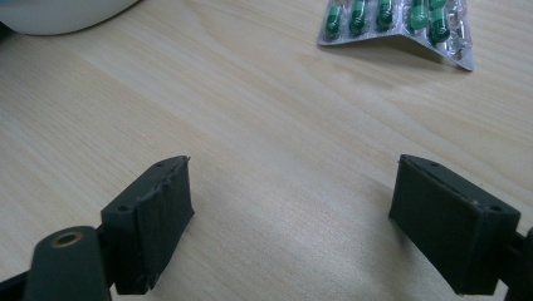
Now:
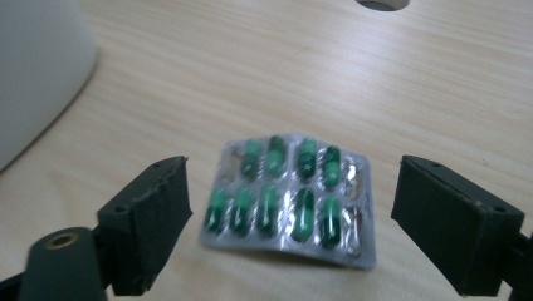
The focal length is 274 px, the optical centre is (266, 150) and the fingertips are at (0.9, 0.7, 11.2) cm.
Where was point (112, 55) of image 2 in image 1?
out of view
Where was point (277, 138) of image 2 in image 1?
out of view
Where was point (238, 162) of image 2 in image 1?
out of view
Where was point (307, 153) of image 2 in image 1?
out of view
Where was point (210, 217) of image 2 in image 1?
[330, 23]
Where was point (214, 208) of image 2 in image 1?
[333, 15]
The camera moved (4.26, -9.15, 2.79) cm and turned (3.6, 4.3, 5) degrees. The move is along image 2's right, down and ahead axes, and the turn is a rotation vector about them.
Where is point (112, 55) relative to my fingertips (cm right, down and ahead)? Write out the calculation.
Match in image 1: out of view, so can't triangulate
Depth: about 19.4 cm
Right of the camera = (x - centre x) * depth / focal length = (112 - 266) * 19.4 / 274 = -10.9 cm
Down from the camera = (y - centre y) * depth / focal length = (55 - 150) * 19.4 / 274 = -6.7 cm
Offset = (right, down, depth) - fingertips = (-10.9, -6.7, 19.4) - (0.9, 0.7, 11.2) = (-11.8, -7.4, 8.2) cm
Between the fingers? no
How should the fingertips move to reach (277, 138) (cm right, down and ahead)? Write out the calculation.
Match in image 1: out of view, so can't triangulate
Depth: about 13.5 cm
Right of the camera = (x - centre x) * depth / focal length = (277 - 266) * 13.5 / 274 = 0.5 cm
Down from the camera = (y - centre y) * depth / focal length = (138 - 150) * 13.5 / 274 = -0.6 cm
Offset = (right, down, depth) - fingertips = (0.5, -0.6, 13.5) - (0.9, 0.7, 11.2) = (-0.4, -1.3, 2.3) cm
Between the fingers? no
